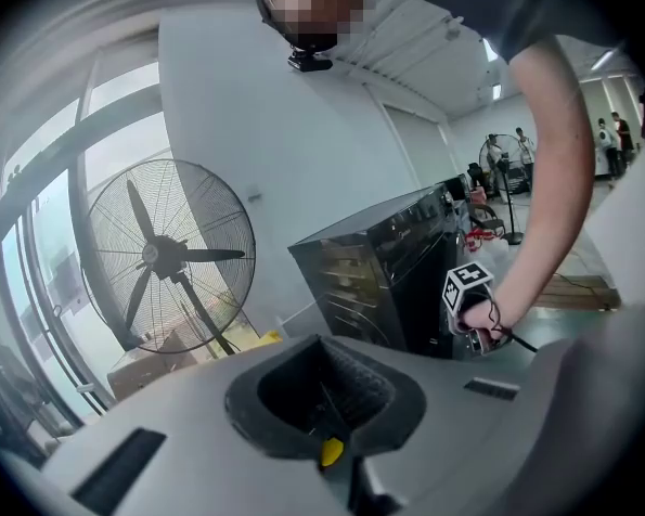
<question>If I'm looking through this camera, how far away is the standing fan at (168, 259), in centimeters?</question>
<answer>54.0 cm</answer>
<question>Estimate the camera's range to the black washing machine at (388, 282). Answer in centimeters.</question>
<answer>35.2 cm</answer>
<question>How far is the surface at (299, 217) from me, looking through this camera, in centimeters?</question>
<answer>117.7 cm</answer>
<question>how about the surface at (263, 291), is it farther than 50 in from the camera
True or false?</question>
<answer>false</answer>
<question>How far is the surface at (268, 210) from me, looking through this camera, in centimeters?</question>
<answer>105.8 cm</answer>
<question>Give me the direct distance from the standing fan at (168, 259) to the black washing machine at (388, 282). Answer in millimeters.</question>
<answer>830 mm</answer>
